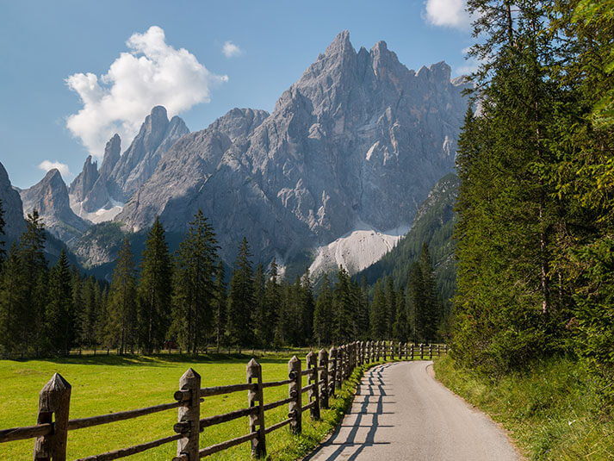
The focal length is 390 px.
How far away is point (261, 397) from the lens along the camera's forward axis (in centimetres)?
918

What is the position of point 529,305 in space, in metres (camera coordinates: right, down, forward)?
(7.38, 2.49, 12.84)

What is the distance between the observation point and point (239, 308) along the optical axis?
6320 cm

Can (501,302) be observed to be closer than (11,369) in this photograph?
Yes

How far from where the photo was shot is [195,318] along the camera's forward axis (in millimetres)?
51257

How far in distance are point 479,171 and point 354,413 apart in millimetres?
14004

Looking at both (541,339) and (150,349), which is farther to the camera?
(150,349)

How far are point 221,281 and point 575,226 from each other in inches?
2150

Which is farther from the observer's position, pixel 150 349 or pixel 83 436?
pixel 150 349

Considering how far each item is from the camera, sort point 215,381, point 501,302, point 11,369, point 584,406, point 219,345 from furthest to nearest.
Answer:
point 219,345 > point 11,369 > point 215,381 > point 501,302 > point 584,406

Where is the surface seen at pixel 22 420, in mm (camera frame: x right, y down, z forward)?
(-11236, 7500, 15806)

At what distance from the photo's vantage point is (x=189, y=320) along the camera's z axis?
2009 inches

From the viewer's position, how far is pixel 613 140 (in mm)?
7874

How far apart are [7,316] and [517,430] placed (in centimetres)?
5069

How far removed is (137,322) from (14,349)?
13.9 m

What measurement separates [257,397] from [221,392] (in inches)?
61.7

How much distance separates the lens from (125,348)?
6382 centimetres

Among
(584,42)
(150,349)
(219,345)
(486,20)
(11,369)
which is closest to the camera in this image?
(584,42)

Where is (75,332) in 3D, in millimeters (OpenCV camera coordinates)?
(-39878, 17527, 68600)

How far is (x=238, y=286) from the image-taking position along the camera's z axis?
6499cm

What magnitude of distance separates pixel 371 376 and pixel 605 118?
947 inches

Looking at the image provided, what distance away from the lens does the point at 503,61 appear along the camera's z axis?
55.5ft

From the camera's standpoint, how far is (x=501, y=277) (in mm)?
14174
